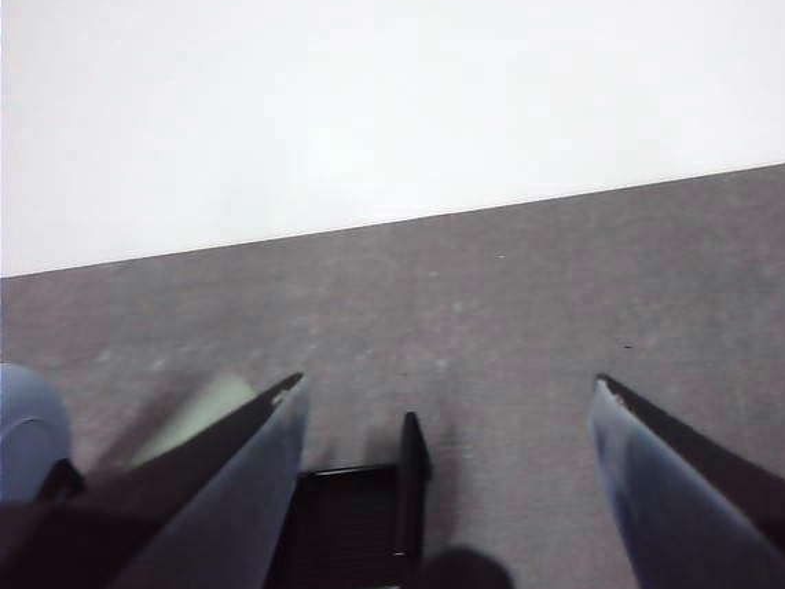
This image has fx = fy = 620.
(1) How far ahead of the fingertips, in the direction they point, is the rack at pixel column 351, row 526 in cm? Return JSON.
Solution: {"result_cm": 28.2}
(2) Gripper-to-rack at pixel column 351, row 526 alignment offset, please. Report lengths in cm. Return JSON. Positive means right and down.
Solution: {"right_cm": -8.0, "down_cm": 30.7}
